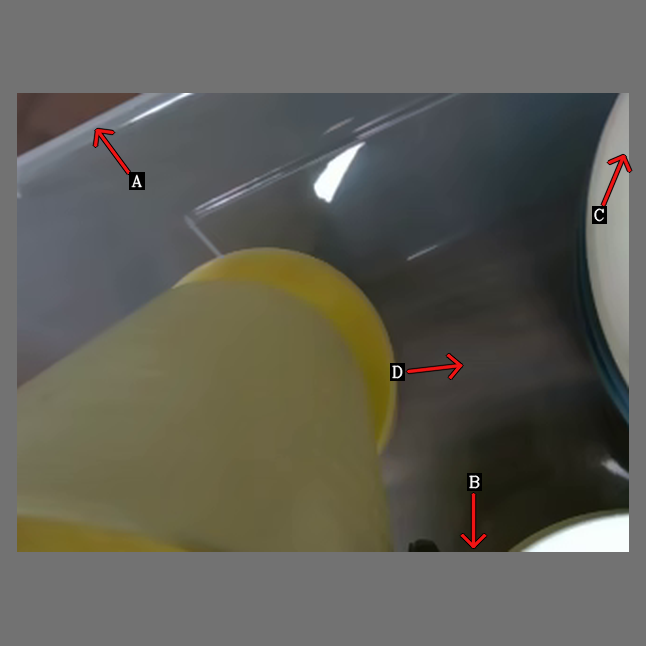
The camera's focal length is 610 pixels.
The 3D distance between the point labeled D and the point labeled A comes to 15.9 cm.
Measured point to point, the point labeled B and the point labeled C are 15.2 cm apart.
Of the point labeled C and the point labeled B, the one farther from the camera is the point labeled B.
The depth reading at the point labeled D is 24.8 cm.
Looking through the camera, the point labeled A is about 15.0 cm away.
